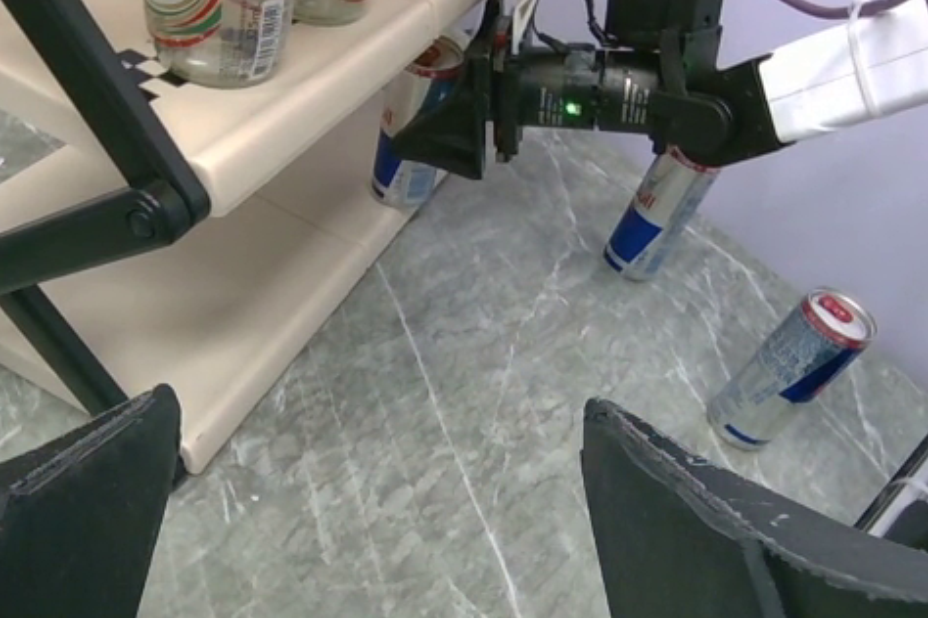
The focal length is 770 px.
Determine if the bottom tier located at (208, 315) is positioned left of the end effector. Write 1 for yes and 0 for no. 1
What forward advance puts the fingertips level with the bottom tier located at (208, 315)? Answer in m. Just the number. 0.251
